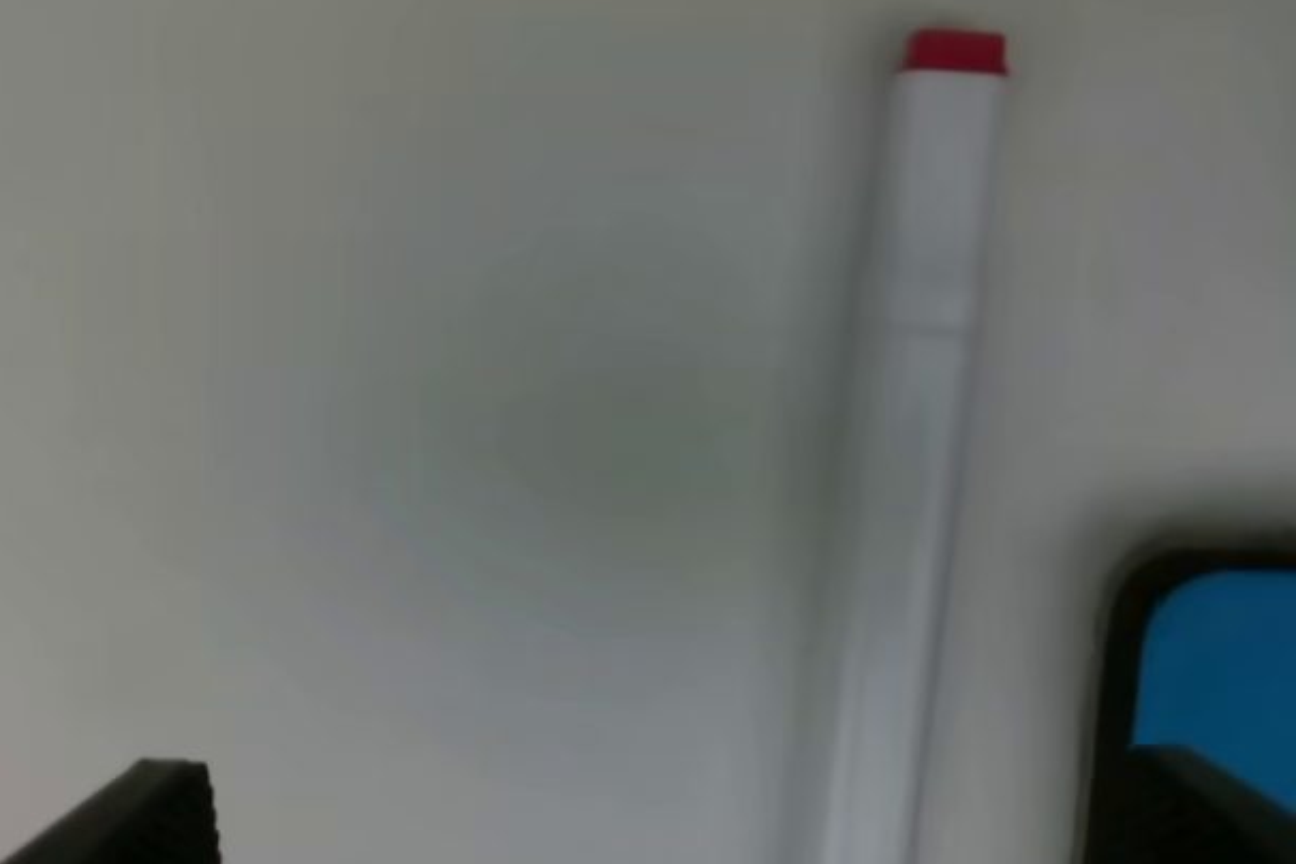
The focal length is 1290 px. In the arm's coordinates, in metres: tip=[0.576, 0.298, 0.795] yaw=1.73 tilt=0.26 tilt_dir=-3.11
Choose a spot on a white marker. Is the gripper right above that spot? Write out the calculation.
White marker: pixel (914, 321)
Spot straight below the gripper: (637, 666)
Gap right in the image ≈ 0.035 m
Gap up in the image ≈ 0.043 m
Image right, in the arm's axes = (cos(yaw), sin(yaw)) = (cos(1.73), sin(1.73)) = (-0.159, 0.987)
Image up, in the arm's axes = (-sin(yaw), cos(yaw)) = (-0.987, -0.159)
Move = gap right · image right + gap up · image up = 0.035 · (-0.159, 0.987) + 0.043 · (-0.987, -0.159) = (-0.048, 0.028) m
Goal = tip + move = (0.576, 0.298) + (-0.048, 0.028) = (0.528, 0.326) m
Distance to move = √((-0.048)² + 0.028²) = 0.056 m
Lined up (within 0.02 m)? 0.056 ≥ 0.02, so no
